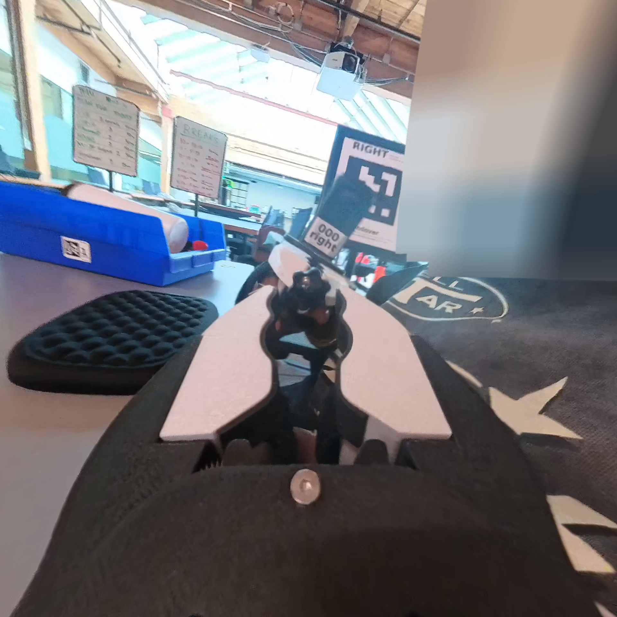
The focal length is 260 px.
Find the depth of the grey table @ <49, 433>.
A: 0.22 meters
B: 0.14 meters
Answer: B
Find the depth of the blue bin @ <110, 234>.
A: 0.18 meters
B: 0.37 meters
Answer: B
Find the depth of the surface at <304, 1>.
A: 5.91 meters
B: 3.12 meters
Answer: B
